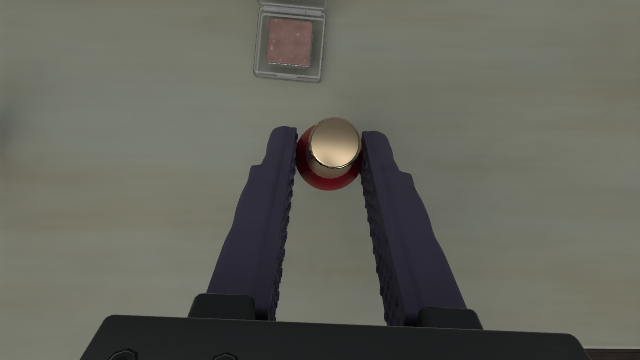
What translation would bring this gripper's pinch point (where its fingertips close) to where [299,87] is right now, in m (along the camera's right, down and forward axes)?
(-0.017, -0.042, 0.060)

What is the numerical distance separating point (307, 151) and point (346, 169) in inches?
0.58

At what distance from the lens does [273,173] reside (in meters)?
0.124

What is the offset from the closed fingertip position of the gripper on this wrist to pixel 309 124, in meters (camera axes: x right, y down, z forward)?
(-0.010, -0.019, 0.059)

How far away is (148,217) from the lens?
0.732 feet

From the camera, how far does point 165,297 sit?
222 millimetres

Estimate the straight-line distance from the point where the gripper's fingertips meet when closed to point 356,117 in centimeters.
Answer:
6.7

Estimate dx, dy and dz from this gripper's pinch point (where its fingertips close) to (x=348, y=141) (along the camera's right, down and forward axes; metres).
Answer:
(0.005, 0.004, -0.054)

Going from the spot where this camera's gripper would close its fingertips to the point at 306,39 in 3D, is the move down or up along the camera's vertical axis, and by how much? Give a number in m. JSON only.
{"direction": "up", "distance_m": 0.068}

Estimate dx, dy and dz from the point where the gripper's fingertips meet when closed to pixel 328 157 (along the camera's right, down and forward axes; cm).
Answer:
(-0.1, 0.9, -5.4)

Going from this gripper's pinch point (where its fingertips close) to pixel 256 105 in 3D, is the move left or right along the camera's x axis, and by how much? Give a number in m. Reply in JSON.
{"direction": "left", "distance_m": 0.043}

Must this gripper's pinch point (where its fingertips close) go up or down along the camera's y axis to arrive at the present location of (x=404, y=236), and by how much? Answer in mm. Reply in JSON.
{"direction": "down", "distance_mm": 31}

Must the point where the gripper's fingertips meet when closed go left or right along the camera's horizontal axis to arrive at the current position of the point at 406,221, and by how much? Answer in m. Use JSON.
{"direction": "right", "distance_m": 0.021}

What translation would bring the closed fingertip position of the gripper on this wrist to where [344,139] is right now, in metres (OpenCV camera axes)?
(0.004, 0.003, -0.054)

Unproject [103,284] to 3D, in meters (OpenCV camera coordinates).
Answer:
(-0.131, 0.063, 0.221)

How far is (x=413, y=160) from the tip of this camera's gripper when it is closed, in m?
0.081

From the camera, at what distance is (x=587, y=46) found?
0.761ft

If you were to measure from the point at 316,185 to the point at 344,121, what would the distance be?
44mm

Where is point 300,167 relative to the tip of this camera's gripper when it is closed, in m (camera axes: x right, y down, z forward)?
(-0.012, 0.011, -0.016)

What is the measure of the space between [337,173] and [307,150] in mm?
13
